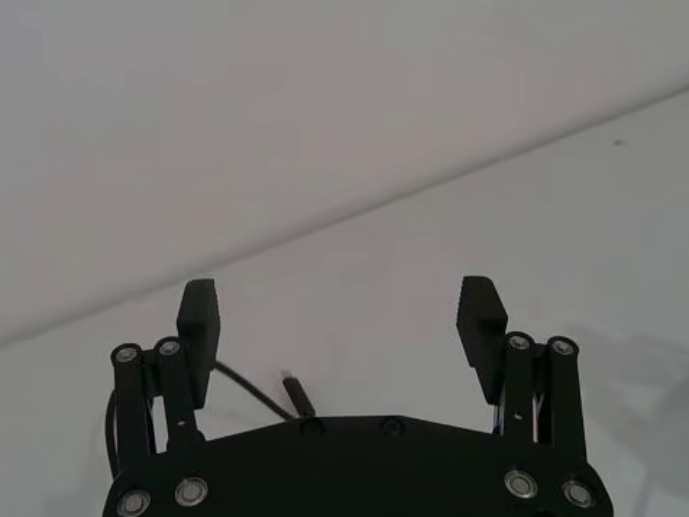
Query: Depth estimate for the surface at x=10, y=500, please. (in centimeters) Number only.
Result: 38.4
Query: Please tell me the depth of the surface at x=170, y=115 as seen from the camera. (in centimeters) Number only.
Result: 38.6
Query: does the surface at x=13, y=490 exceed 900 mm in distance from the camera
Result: nope
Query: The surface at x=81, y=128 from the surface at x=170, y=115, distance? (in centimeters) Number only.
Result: 5.9
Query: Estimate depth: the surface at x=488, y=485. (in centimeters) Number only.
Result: 10.4
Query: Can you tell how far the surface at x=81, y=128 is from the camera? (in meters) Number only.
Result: 0.360
